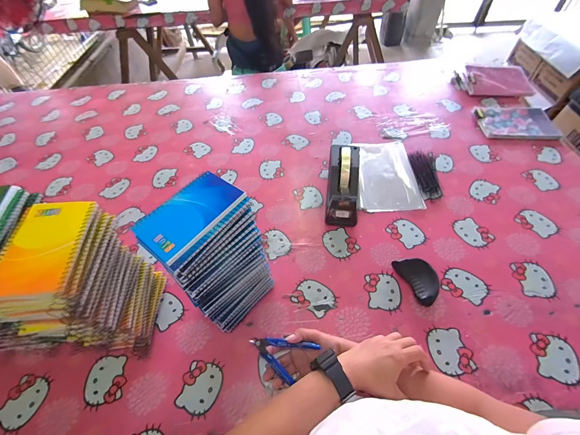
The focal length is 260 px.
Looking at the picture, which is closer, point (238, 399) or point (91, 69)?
point (238, 399)

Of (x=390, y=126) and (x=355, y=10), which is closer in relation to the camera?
(x=390, y=126)

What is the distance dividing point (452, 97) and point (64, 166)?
1.36m

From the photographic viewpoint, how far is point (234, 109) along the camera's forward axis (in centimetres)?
98.0

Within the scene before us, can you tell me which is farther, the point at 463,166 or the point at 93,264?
the point at 463,166

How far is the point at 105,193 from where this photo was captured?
0.76 metres

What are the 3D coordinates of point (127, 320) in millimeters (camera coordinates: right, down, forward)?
(-274, 173, 443)

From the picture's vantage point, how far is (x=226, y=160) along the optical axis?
2.691 feet

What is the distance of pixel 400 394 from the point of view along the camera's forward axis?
1.208 feet

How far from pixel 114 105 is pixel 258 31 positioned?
0.96m

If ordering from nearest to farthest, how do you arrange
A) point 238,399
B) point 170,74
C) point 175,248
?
point 175,248
point 238,399
point 170,74

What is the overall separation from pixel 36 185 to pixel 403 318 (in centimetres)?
106.0

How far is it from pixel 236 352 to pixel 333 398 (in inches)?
8.86

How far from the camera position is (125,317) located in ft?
1.45

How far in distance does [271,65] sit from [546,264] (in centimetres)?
166.3

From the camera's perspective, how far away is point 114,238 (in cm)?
41.5

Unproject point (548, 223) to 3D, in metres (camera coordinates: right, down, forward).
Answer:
(0.621, 0.015, 0.631)

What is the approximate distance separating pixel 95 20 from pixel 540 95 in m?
2.89

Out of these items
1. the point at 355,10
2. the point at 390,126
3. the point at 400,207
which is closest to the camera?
the point at 400,207

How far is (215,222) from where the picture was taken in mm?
335

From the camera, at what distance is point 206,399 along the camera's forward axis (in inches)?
18.34

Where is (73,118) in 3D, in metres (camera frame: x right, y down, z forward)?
(-0.830, -0.379, 1.006)

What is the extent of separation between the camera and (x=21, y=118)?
1.02 m
